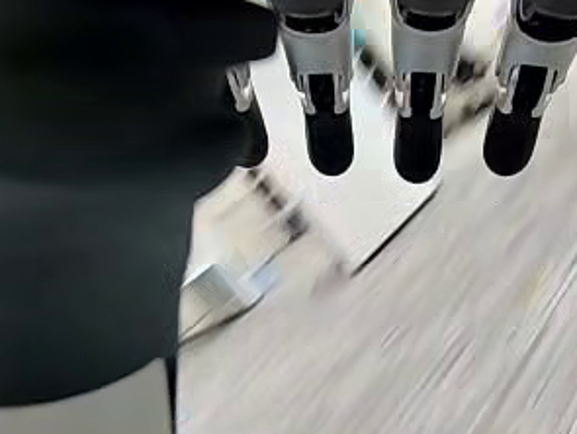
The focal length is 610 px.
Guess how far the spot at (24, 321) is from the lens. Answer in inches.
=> 2.6 inches
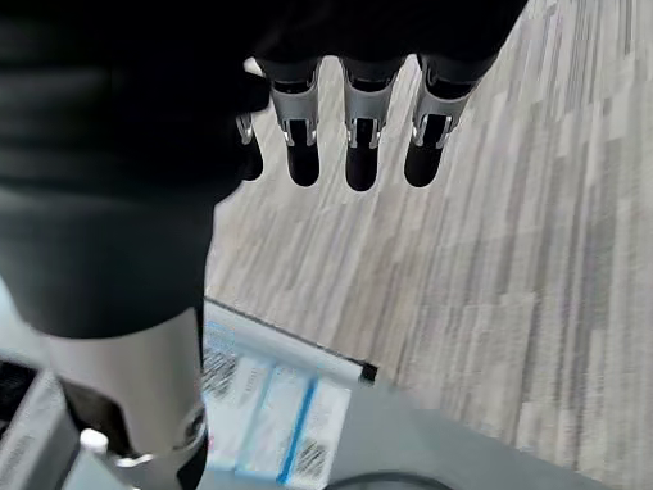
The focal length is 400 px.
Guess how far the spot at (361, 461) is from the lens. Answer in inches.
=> 10.6 inches
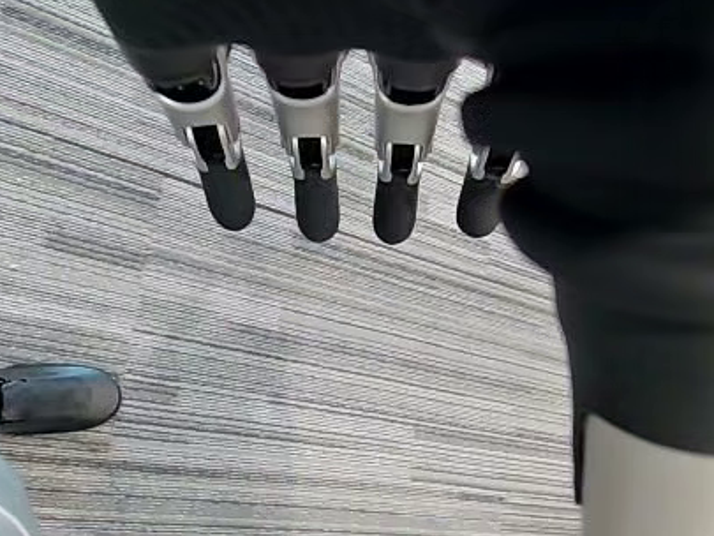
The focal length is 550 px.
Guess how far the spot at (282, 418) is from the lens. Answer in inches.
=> 24.9 inches
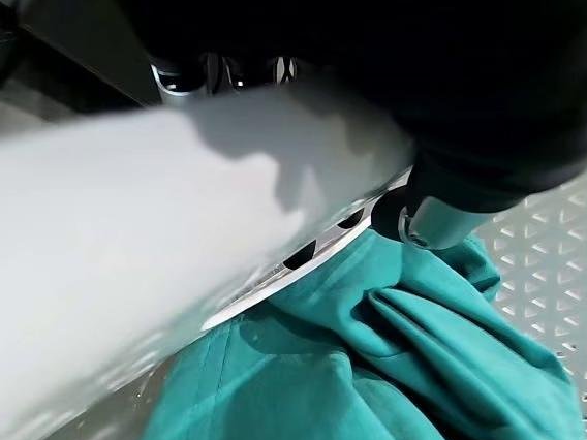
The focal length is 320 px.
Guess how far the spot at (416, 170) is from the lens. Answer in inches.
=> 3.2 inches
